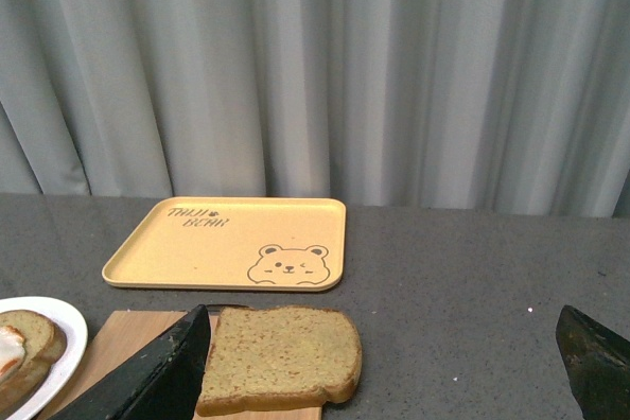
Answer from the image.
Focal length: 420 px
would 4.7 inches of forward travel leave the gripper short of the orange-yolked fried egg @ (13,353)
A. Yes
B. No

A. Yes

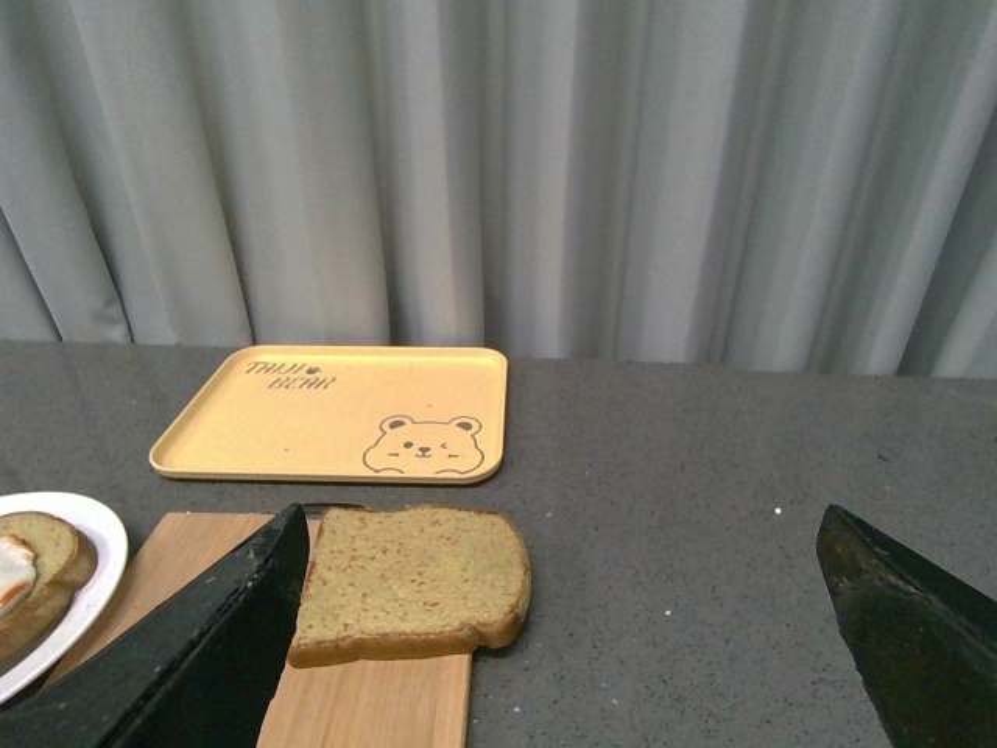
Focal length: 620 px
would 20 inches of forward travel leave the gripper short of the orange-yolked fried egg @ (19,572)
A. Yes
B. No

B. No

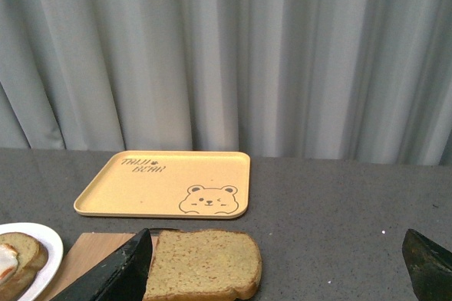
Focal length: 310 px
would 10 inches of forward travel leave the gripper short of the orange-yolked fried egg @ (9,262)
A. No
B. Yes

A. No

